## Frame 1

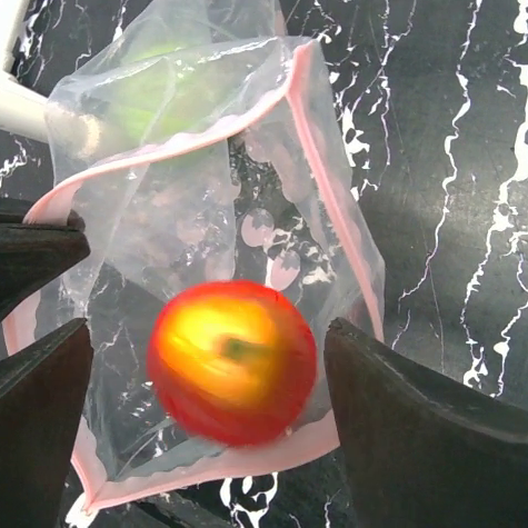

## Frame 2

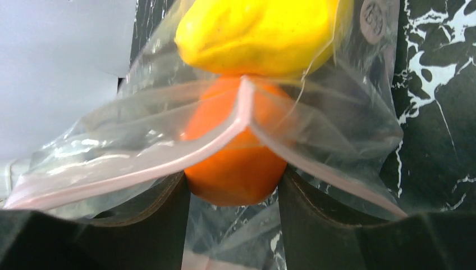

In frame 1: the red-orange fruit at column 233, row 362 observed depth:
14cm
